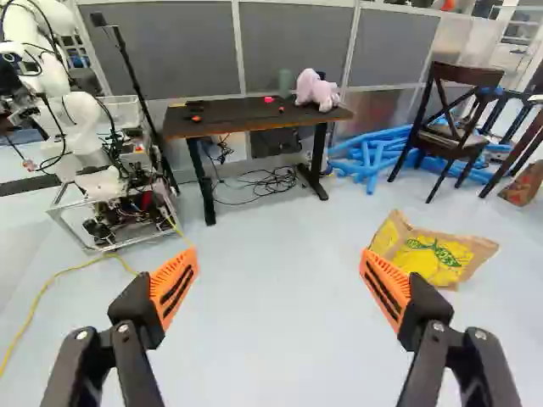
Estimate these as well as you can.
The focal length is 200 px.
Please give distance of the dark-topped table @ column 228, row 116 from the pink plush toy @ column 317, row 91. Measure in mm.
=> Approx. 569 millimetres
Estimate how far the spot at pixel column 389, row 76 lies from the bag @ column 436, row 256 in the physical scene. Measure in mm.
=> Approx. 1670 millimetres
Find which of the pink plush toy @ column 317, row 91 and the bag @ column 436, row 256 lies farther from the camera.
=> The pink plush toy
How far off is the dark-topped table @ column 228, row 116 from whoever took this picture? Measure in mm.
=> Approx. 1154 millimetres
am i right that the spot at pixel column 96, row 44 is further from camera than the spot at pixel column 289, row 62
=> No
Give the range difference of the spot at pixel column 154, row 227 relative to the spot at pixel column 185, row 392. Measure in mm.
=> Approx. 531 millimetres
